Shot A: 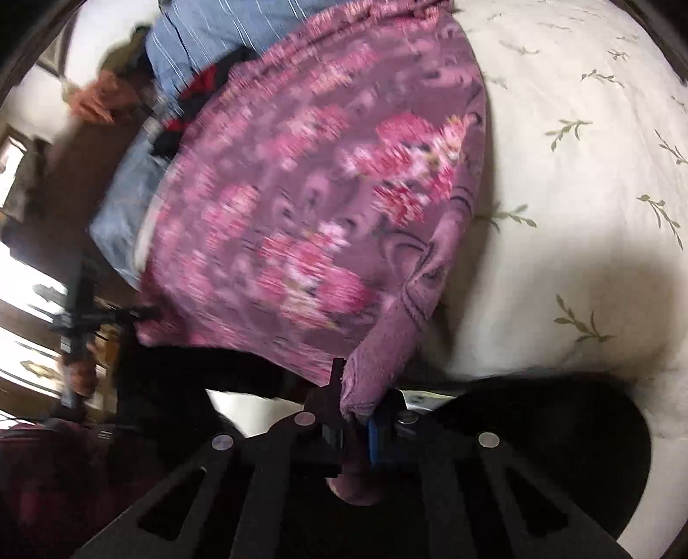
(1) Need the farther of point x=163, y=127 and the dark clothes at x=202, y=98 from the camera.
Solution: Between point x=163, y=127 and the dark clothes at x=202, y=98, the greater distance from the camera belongs to point x=163, y=127.
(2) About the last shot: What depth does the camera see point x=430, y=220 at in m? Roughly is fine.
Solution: Point x=430, y=220 has a depth from the camera of 0.10 meters.
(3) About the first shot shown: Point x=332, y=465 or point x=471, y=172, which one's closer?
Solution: Between point x=471, y=172 and point x=332, y=465, the one closer to the camera is point x=332, y=465.
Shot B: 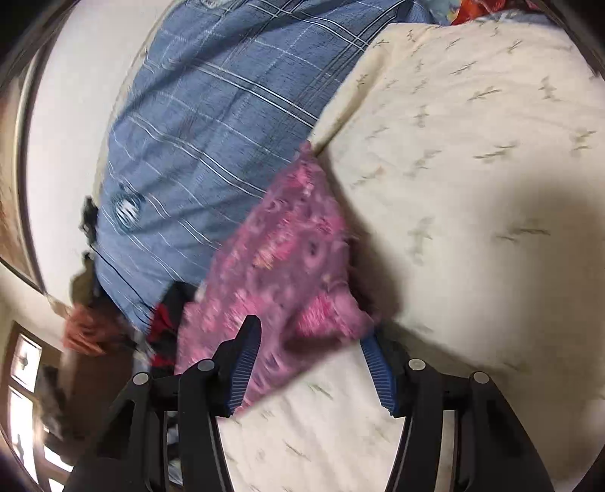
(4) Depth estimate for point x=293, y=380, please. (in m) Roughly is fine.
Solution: The z-distance from the camera to point x=293, y=380 is 0.14 meters.
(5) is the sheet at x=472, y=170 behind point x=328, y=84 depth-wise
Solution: no
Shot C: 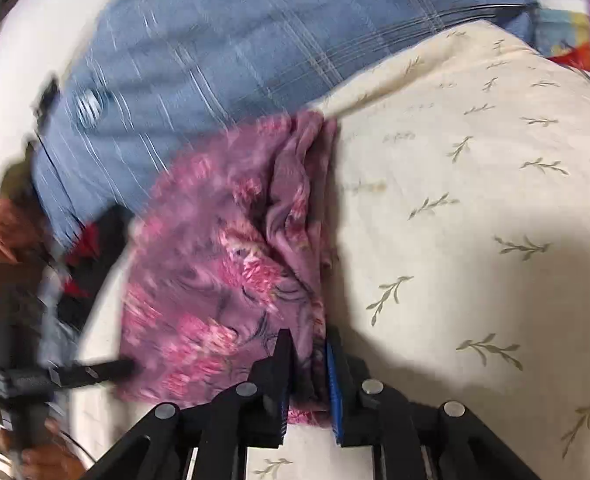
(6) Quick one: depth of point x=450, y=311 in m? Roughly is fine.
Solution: The scene depth at point x=450, y=311 is 0.09 meters.
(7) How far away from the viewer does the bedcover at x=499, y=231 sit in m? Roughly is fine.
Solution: The z-distance from the camera to the bedcover at x=499, y=231 is 0.09 meters.
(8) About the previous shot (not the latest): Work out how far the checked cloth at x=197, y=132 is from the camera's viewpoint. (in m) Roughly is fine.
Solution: Relative to the camera, the checked cloth at x=197, y=132 sits at a depth of 0.33 meters.
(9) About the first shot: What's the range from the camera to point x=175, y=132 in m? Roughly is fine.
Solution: Looking through the camera, point x=175, y=132 is about 0.51 meters away.
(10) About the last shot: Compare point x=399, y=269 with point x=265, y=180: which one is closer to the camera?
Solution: In the comparison between point x=399, y=269 and point x=265, y=180, the closer to the camera is point x=399, y=269.
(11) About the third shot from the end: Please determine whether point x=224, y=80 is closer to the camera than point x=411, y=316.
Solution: no
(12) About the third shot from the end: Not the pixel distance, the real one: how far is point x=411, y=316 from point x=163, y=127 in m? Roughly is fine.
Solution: A string stretched from point x=411, y=316 to point x=163, y=127 would measure 0.83 meters.
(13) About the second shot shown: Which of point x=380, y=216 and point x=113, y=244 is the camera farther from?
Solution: When point x=380, y=216 and point x=113, y=244 are compared by camera distance, the farther is point x=113, y=244.
